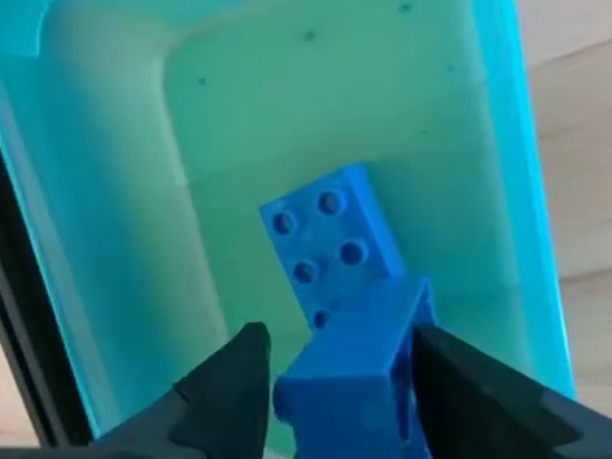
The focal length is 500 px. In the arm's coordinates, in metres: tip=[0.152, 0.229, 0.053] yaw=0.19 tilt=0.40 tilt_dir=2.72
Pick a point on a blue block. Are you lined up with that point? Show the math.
Blue block: at (355, 399)
Where the gripper would land: (337, 351)
Gap right in the image: about 0.009 m
Gap up in the image: about -0.002 m
Image right, in the arm's axes = (cos(yaw), sin(yaw)) = (cos(0.19), sin(0.19)) = (0.982, 0.189)
Image up, in the arm's axes = (-sin(yaw), cos(yaw)) = (-0.189, 0.982)
Move = gap right * image right + gap up * image up = 0.009 * (0.982, 0.189) + (-0.002) * (-0.189, 0.982) = (0.009, 0.000) m
Goal = tip + move = (0.152, 0.229) + (0.009, 0.000) = (0.161, 0.229) m
Distance to move = sqrt(0.009^2 + 0.000^2) = 0.009 m
Lined up (within 0.02 m)? 0.009 < 0.02, so yes
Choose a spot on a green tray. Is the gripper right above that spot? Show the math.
Green tray: at (130, 182)
Where the gripper would land: (337, 351)
Gap right in the image: about -0.095 m
Gap up in the image: about 0.040 m
Image right, in the arm's axes = (cos(yaw), sin(yaw)) = (cos(0.19), sin(0.19)) = (0.982, 0.189)
Image up, in the arm's axes = (-sin(yaw), cos(yaw)) = (-0.189, 0.982)
Move = gap right * image right + gap up * image up = -0.095 * (0.982, 0.189) + 0.040 * (-0.189, 0.982) = (-0.101, 0.021) m
Goal = tip + move = (0.152, 0.229) + (-0.101, 0.021) = (0.051, 0.250) m
Distance to move = sqrt((-0.101)^2 + 0.021^2) = 0.103 m
Lined up (within 0.02 m)? 0.103 >= 0.02, so no
